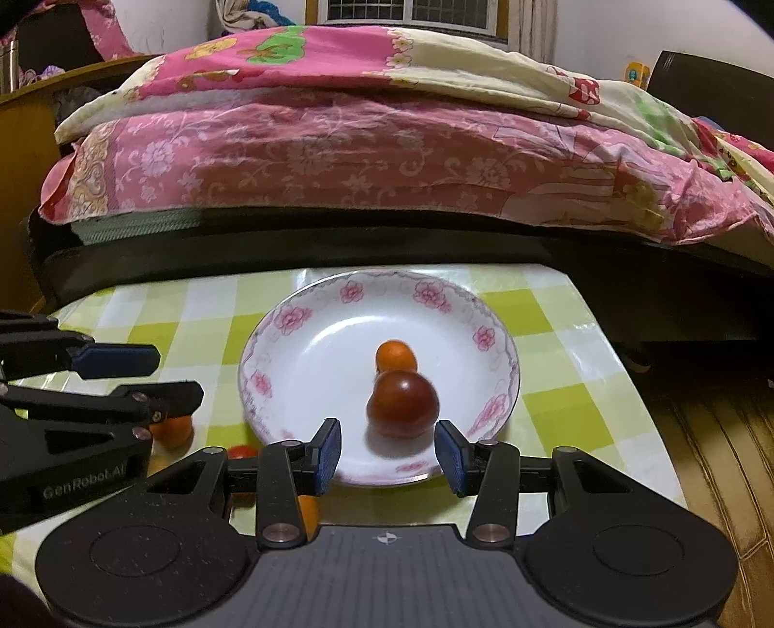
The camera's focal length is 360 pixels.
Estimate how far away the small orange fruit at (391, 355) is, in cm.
23.1
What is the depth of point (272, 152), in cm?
28.0
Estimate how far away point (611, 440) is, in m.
0.209
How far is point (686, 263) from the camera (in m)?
0.353
